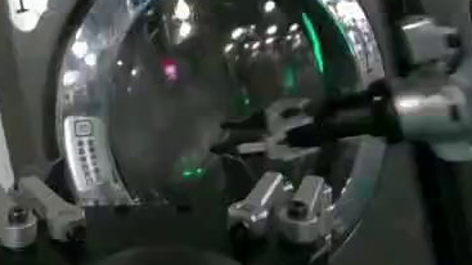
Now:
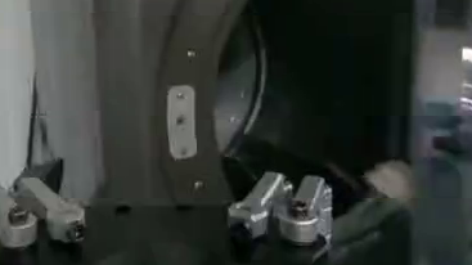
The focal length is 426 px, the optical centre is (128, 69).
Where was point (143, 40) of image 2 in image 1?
[28, 89]
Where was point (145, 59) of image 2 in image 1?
[33, 103]
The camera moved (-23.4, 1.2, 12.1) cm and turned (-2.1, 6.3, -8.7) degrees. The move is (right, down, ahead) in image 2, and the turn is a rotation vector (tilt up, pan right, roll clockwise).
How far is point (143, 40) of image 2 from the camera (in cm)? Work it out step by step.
In image 1: (28, 89)
Lens distortion: small
Without the rotation = (28, 89) rotated by (2.1, -6.3, 8.7) degrees = (-23, 54)
Disparity in x = -23 - 143 = -166 px
Pixels from centre = -23 - 128 = -151 px
Depth = (focal length · move right - pixels from centre · move ahead) / disparity = (426 · (-23.4) - (-151) · 12.1) / (-166) = (-9968.4 - (-1827.1)) / (-166) = -8141.3 / (-166) = 49.0 cm
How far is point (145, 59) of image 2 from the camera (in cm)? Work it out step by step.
In image 1: (33, 103)
Lens distortion: small
Without the rotation = (33, 103) rotated by (2.1, -6.3, 8.7) degrees = (-20, 69)
Disparity in x = -20 - 145 = -165 px
Pixels from centre = -20 - 128 = -148 px
Depth = (focal length · move right - pixels from centre · move ahead) / disparity = (426 · (-23.4) - (-148) · 12.1) / (-165) = (-9968.4 - (-1790.8)) / (-165) = -8177.6 / (-165) = 49.6 cm
